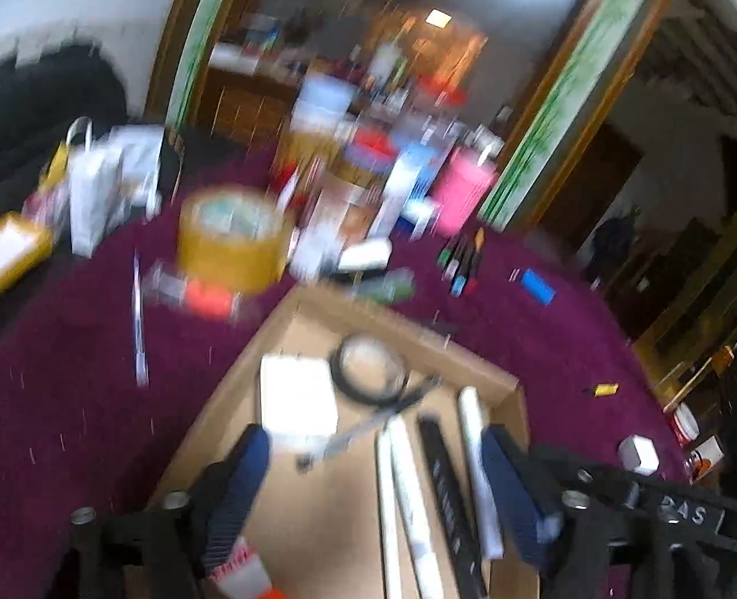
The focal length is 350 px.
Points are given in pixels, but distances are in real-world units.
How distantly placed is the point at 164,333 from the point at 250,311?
0.251ft

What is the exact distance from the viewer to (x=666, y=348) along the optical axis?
1667 mm

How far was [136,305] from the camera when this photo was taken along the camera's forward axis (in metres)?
0.231

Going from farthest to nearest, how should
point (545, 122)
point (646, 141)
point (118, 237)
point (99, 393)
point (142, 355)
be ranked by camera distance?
point (646, 141) > point (545, 122) > point (118, 237) > point (142, 355) > point (99, 393)

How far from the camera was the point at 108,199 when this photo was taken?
636mm

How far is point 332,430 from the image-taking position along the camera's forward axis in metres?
0.197

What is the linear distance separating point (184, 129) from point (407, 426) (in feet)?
4.573

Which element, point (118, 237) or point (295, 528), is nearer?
point (295, 528)

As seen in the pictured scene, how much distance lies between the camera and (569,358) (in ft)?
1.529

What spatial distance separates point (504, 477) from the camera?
83 millimetres

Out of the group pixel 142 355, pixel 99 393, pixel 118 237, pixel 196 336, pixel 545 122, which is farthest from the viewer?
pixel 545 122

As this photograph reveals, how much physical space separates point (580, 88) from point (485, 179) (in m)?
1.106

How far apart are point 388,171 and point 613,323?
70.9 centimetres

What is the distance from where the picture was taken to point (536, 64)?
41.68 inches

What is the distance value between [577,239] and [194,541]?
5.643 m

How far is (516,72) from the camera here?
110.7 cm

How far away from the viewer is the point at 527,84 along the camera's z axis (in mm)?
1114

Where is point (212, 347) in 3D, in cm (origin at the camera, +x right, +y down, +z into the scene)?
(-11.7, 3.4, 24.0)

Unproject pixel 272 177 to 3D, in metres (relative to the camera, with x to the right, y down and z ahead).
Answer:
(-0.122, -0.157, 0.416)

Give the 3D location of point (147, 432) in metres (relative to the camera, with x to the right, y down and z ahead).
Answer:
(-0.137, 0.077, 0.171)

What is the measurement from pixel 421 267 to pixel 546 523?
1.388 ft

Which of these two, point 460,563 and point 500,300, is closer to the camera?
point 460,563

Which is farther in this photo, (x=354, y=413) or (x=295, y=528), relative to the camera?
(x=354, y=413)
